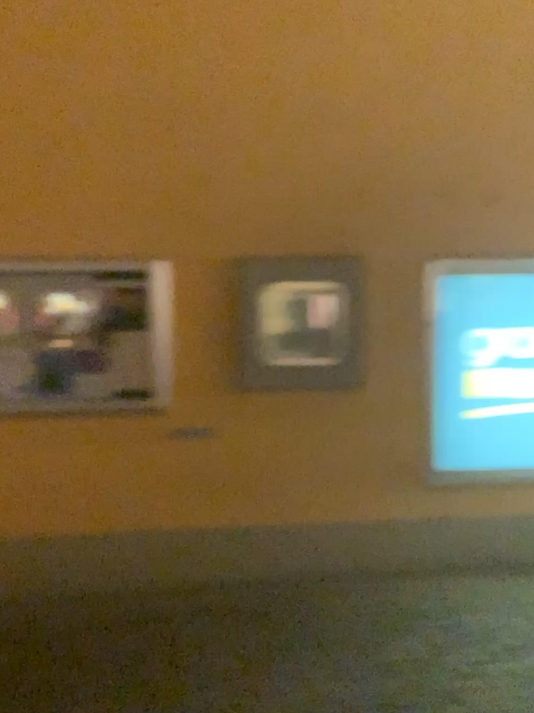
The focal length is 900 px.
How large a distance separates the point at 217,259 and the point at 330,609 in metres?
1.90

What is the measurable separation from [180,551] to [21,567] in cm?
84

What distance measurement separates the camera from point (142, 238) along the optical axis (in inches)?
187

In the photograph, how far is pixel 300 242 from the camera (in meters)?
4.87

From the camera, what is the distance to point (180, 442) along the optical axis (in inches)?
191

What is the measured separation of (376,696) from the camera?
3489mm

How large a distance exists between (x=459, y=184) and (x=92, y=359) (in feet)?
7.22

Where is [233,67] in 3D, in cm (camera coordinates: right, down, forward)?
(-17, -151, 477)

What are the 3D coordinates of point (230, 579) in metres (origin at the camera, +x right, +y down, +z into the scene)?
(-0.20, 1.21, 4.84)

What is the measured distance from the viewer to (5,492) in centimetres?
472

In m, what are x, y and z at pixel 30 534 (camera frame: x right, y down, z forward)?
(-1.26, 0.94, 4.76)

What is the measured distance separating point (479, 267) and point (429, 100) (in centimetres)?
94

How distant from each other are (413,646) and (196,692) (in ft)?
3.30

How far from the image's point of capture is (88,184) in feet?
15.4

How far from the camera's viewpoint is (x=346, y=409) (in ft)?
16.3

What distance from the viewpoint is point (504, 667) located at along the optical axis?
372 cm

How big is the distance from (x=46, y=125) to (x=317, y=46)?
1.48 meters

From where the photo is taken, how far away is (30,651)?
405cm
